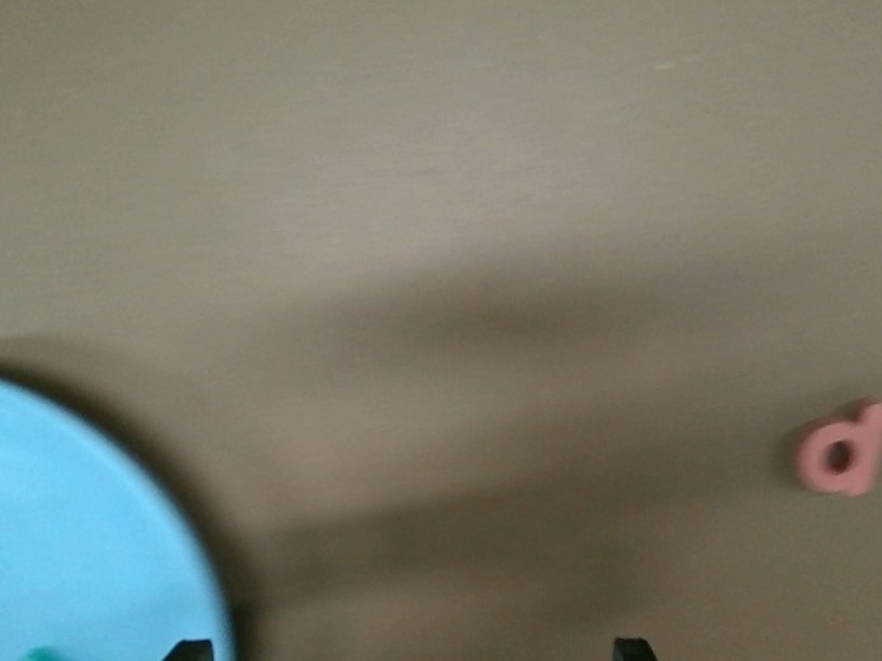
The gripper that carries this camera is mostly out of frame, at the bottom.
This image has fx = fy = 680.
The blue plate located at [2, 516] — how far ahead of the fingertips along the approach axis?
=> 7.4 cm.
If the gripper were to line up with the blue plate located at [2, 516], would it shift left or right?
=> Left.
